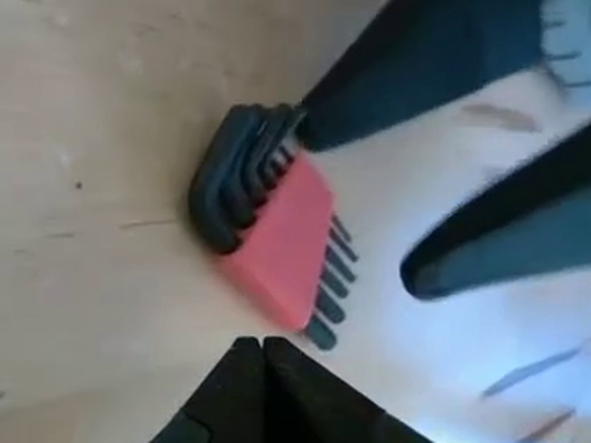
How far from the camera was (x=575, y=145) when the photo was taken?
4.34 inches

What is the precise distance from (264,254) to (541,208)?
0.052 meters

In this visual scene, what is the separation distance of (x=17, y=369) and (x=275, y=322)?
2.36 inches

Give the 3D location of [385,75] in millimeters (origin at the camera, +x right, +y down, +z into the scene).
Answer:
(19, -33, 139)

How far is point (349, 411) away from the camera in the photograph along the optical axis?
0.072m

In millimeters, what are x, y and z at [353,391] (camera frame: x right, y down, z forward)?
(7, 22, 78)

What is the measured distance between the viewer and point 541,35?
0.516 ft

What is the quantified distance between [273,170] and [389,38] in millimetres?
39

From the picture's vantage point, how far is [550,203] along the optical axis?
110 millimetres

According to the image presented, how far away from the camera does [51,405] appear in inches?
3.75

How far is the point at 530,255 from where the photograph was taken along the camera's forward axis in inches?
4.56

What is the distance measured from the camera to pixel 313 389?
7.8 centimetres

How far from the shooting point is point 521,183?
4.43 inches

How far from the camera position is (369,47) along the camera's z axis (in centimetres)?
13.8

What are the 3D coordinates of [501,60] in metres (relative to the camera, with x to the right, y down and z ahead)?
(0.048, -0.038, 0.154)

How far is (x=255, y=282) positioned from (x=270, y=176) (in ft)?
0.078
